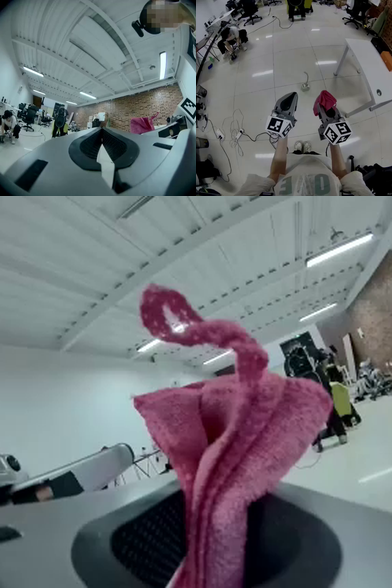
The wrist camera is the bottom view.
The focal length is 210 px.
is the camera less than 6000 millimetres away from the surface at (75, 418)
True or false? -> True
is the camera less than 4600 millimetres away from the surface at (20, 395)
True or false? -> True
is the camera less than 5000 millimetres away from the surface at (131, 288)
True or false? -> True
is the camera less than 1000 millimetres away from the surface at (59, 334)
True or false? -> False
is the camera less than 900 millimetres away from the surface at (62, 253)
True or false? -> False
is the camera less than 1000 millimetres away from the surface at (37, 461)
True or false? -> False
